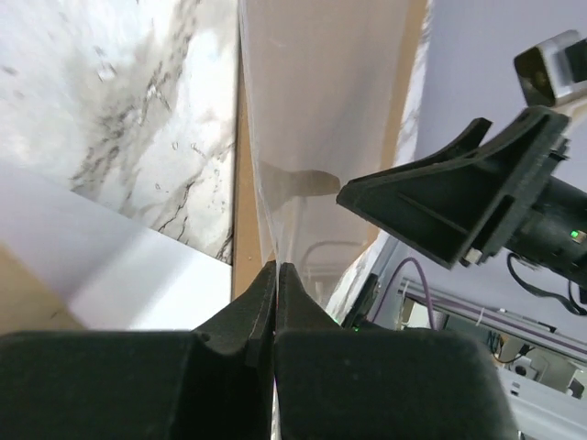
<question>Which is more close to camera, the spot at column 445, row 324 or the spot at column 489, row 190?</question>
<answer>That would be the spot at column 489, row 190.</answer>
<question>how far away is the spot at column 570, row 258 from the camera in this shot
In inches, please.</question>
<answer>Depth: 8.9in.</answer>
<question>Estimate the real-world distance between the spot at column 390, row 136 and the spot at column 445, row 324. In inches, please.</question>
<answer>The distance is about 22.6in.</answer>
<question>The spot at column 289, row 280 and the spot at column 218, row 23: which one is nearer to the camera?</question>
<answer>That would be the spot at column 289, row 280.</answer>
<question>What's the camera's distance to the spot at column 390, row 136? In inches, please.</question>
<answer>Its depth is about 16.3in.</answer>
